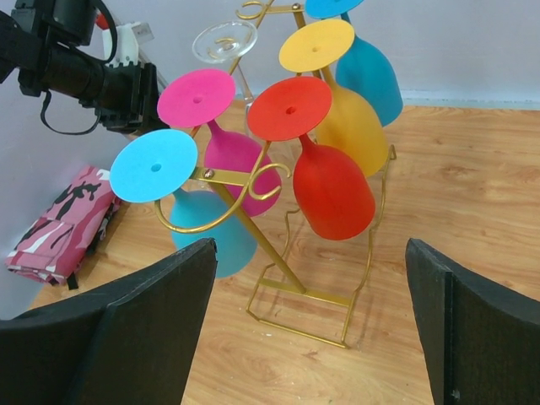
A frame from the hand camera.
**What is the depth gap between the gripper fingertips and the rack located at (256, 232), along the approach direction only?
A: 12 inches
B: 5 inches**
B

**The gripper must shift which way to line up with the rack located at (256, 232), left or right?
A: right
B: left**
B

